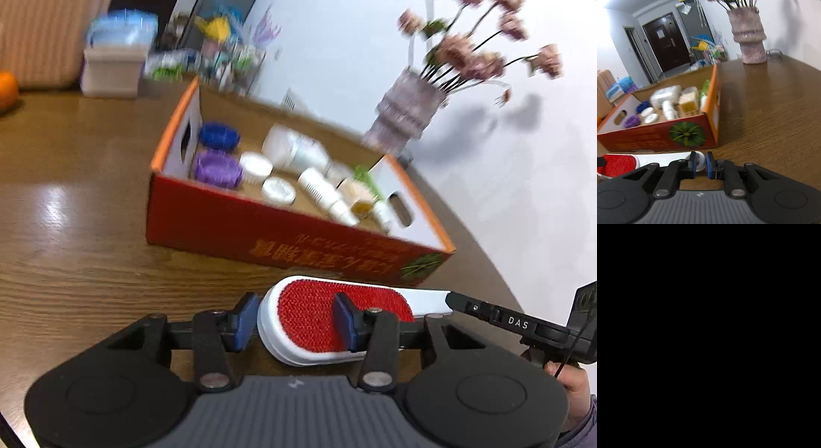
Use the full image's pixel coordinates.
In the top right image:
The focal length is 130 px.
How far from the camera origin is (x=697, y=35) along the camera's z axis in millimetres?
2527

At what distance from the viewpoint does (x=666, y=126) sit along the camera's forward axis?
179 millimetres

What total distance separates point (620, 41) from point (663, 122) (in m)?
3.273

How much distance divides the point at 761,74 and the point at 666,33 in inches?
181.82

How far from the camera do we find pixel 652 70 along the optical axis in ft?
12.535

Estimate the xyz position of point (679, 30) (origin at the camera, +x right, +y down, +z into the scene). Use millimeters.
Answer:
(-970, -2882, 3797)

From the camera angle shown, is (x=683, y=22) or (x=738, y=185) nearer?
(x=738, y=185)

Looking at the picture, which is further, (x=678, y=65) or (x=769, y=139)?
(x=678, y=65)

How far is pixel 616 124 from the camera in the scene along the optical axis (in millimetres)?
322

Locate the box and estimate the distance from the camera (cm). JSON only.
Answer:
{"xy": [658, 138], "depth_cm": 19.7}

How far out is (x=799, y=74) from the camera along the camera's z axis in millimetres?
322

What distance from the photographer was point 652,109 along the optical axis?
1.168ft

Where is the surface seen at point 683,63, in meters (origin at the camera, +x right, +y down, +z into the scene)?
(-0.916, -1.822, 4.495)

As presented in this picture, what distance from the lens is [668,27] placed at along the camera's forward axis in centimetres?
367.0

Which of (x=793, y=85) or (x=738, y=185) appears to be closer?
(x=738, y=185)

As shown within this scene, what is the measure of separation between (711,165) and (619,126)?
0.359 m

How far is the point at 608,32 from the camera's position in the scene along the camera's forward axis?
5.609 ft

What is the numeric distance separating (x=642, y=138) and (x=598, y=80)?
503 mm
